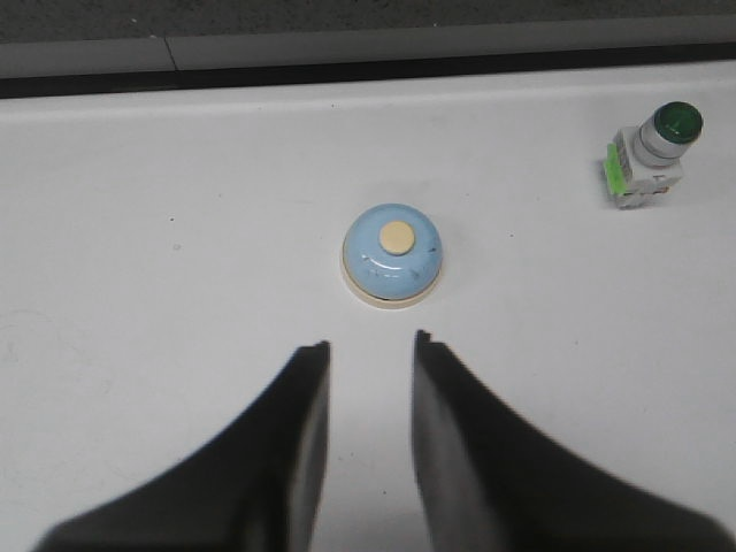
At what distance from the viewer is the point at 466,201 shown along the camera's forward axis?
373 mm

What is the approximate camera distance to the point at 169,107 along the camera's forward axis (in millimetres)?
386

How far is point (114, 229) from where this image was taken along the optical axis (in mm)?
353

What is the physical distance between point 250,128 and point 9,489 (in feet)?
0.821

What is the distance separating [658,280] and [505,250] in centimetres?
9.7

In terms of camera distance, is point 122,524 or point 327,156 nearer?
point 122,524

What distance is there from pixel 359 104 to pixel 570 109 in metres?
0.150

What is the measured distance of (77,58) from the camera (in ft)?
1.190

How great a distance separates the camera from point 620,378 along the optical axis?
335 mm

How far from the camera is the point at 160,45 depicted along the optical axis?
14.12 inches

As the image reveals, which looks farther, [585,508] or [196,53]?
[196,53]

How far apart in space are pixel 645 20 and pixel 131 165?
34.4 cm

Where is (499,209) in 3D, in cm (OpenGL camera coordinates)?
(8.6, 2.7, -37.2)

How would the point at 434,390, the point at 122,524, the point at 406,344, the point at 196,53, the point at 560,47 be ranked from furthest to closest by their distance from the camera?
the point at 560,47 > the point at 196,53 > the point at 406,344 > the point at 434,390 > the point at 122,524

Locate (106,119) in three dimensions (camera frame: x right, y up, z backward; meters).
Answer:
(-0.176, 0.088, -0.380)

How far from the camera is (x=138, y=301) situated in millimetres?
337

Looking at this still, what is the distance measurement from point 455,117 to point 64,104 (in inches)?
10.46

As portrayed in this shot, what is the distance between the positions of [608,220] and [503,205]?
0.069 meters

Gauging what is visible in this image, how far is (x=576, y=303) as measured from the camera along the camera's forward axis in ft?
1.151

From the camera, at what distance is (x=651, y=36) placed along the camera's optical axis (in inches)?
15.52

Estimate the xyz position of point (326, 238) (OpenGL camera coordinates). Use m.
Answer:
(-0.027, 0.008, -0.359)

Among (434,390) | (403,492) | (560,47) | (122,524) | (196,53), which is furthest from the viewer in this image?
(560,47)

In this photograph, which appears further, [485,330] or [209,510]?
[485,330]
